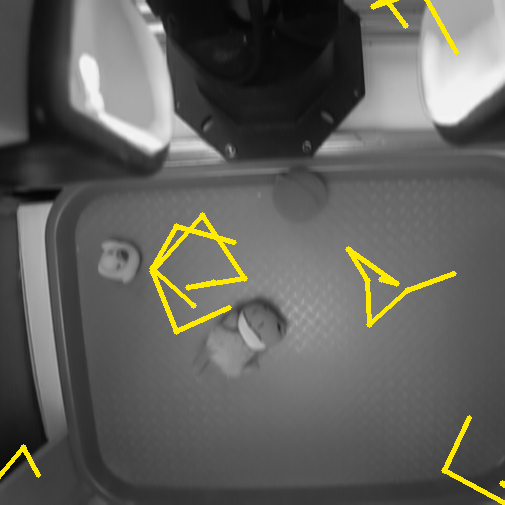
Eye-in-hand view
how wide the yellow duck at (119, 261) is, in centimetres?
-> 3.0 centimeters.
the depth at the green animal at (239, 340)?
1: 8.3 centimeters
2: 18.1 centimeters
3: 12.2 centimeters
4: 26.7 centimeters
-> 4
